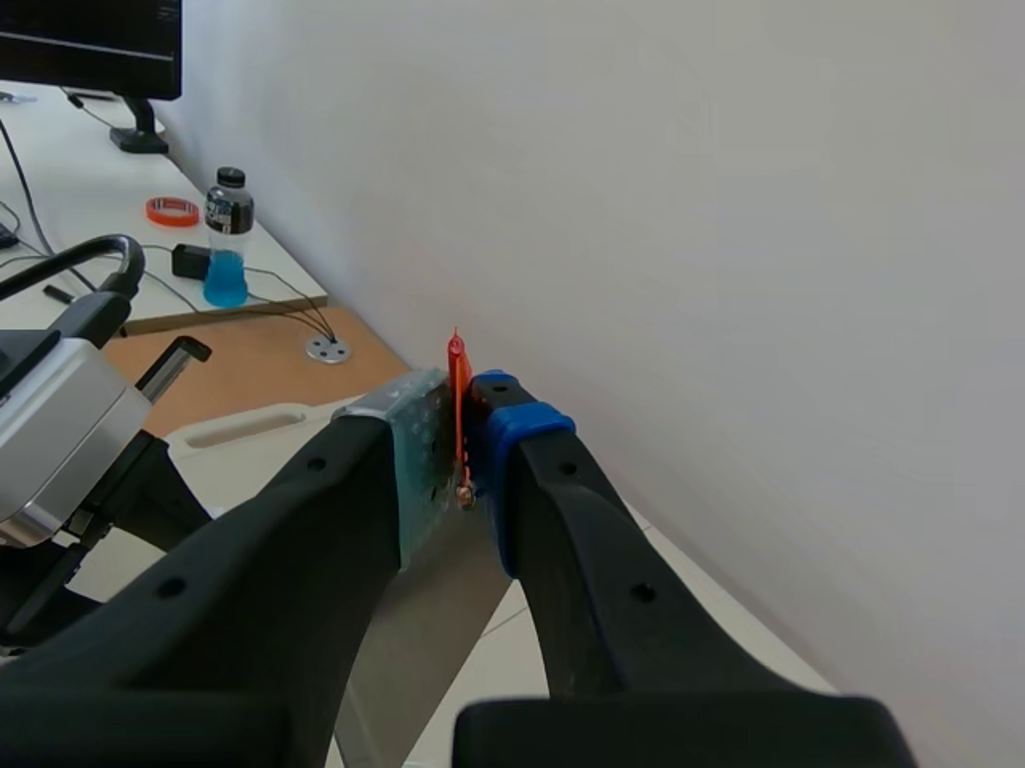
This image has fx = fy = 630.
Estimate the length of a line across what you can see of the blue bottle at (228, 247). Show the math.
Real span ≈ 22.7 cm
Endpoints: (227, 306), (230, 169)
Apparent span = √((230 − 227)² + (306 − 169)²) = 137 px
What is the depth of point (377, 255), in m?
1.058
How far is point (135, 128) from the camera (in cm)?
142.5
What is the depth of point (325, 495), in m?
0.083
